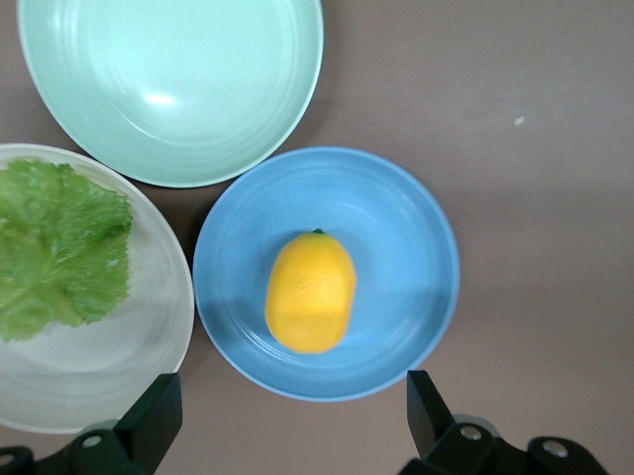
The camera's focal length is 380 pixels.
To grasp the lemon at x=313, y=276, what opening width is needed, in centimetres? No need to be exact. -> 6 cm.
